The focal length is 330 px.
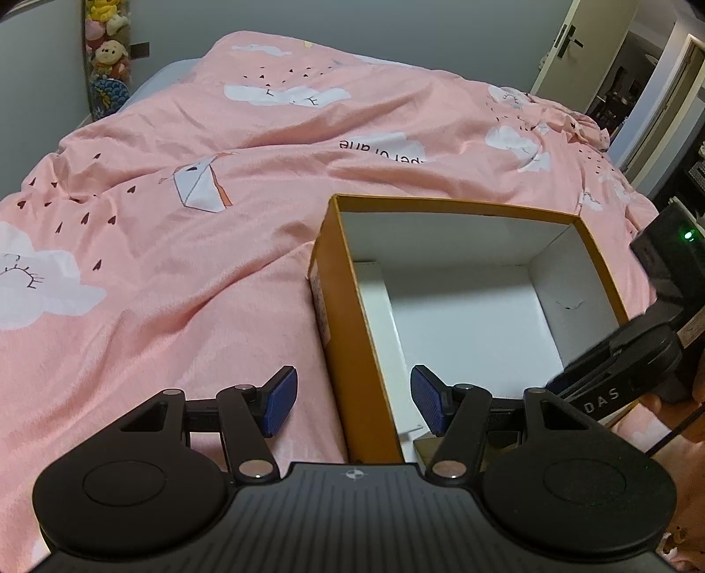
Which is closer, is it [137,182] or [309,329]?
[309,329]

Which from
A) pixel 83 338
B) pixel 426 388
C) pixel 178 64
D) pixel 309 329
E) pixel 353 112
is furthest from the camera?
pixel 178 64

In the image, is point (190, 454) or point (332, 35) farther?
point (332, 35)

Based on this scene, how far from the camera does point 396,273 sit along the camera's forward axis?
33.4cm

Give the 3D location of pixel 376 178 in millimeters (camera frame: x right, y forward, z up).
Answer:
(29, 409, 151)

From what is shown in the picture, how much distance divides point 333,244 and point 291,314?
0.200 feet

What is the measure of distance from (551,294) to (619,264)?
15.9 centimetres

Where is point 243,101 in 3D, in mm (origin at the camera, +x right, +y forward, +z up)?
(-173, 429, 302)

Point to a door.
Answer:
[569,44]

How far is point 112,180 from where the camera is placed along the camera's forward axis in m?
0.296

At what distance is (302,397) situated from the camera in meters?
0.192

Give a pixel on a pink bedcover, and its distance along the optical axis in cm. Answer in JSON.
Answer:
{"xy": [176, 265], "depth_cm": 24.2}

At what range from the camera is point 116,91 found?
1134 millimetres

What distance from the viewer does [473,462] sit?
6.1 centimetres

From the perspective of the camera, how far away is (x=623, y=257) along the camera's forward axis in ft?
1.295

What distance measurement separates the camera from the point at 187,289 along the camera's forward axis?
0.714ft

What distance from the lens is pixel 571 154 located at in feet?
2.576

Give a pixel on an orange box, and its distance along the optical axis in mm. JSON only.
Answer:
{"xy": [441, 205], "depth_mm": 249}

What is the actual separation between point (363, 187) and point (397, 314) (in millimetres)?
177

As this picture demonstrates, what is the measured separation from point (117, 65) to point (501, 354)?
6.543ft
